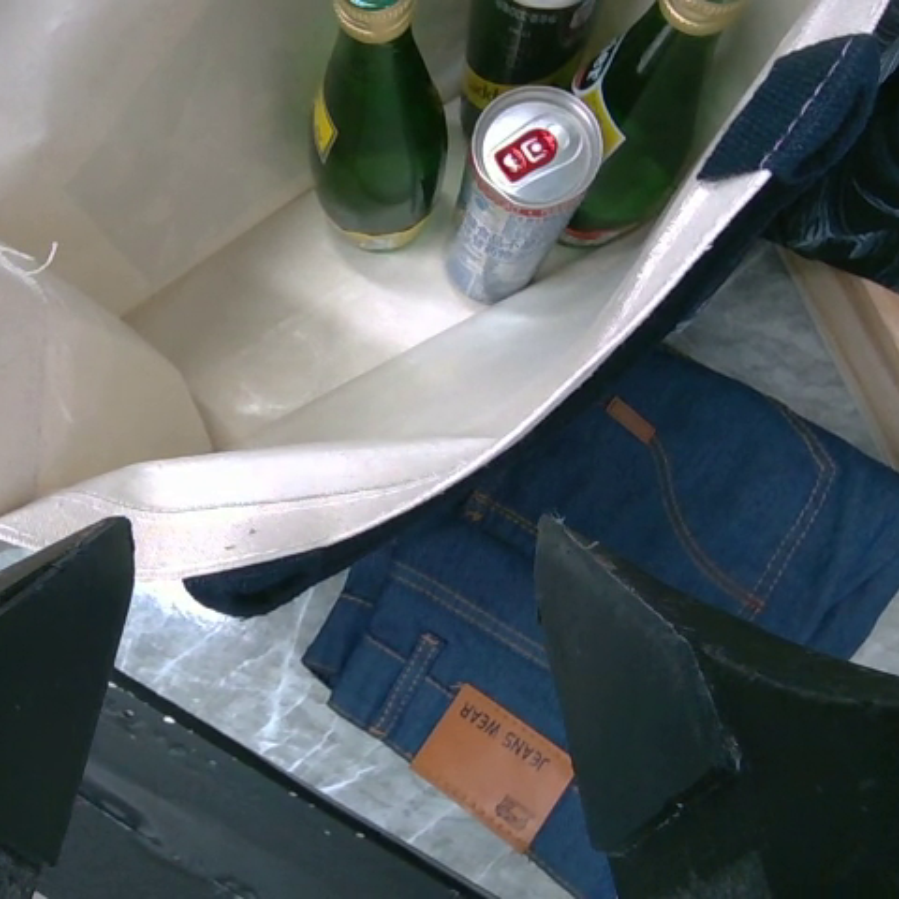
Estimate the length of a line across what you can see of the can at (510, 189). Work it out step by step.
Actual size ~ 5.0 cm
Endpoints: (466, 163), (566, 223)
Apparent size = sqrt((566 - 466)**2 + (223 - 163)**2) = 117 px
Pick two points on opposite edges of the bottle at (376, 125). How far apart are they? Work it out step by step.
Actual size ~ 5.9 cm
Endpoints: (313, 125), (444, 125)
Apparent size = 444 - 313 = 131 px
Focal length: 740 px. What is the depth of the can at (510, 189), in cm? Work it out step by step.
Distance = focal length * actual size / apparent size = 740 * 5.0 / 117 = 31.6 cm
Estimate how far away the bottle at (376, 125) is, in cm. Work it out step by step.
Distance = focal length * actual size / apparent size = 740 * 5.9 / 131 = 33.3 cm
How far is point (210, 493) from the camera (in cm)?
20.1
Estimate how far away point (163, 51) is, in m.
0.273
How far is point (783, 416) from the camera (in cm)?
38.1
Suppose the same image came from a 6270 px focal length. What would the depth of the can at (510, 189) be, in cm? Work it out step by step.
Distance = focal length * actual size / apparent size = 6270 * 5.0 / 117 = 267.9 cm
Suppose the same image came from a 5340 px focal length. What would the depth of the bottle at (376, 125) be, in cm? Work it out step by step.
Distance = focal length * actual size / apparent size = 5340 * 5.9 / 131 = 240.5 cm
